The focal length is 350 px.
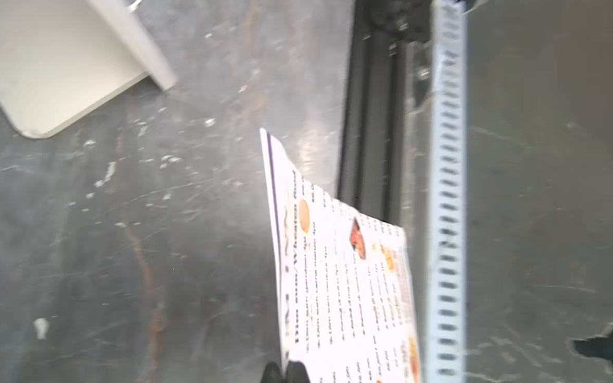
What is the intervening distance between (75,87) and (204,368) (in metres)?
0.200

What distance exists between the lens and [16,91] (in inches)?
8.43

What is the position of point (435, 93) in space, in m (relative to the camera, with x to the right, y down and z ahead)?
(0.127, -0.092, 0.352)

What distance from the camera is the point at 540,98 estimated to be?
405mm

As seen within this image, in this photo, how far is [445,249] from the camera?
1.059ft

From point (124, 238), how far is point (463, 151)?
12.21 inches

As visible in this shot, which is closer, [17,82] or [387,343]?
[387,343]

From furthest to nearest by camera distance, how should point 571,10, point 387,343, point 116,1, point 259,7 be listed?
point 571,10, point 259,7, point 387,343, point 116,1

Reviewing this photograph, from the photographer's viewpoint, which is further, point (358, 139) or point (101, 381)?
point (358, 139)

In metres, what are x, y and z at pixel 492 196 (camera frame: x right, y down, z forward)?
(0.180, 0.004, 0.353)

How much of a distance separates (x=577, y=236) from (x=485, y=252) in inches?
5.03

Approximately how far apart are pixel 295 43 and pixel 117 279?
22.9 cm

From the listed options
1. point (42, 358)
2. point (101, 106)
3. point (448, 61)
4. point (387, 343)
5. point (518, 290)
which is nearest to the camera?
point (387, 343)

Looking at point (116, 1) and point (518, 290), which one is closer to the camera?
point (116, 1)

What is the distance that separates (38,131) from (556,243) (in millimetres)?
463

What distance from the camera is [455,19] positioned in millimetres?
379

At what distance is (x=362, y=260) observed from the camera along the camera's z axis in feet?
0.578

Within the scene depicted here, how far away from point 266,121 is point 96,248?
0.497ft

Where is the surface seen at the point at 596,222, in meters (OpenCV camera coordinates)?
(0.313, 0.030, 0.401)

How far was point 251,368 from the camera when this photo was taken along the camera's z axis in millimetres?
249

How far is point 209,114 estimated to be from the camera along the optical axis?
26.8 centimetres

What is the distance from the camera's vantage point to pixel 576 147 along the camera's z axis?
0.411m

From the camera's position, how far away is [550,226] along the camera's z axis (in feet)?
1.227
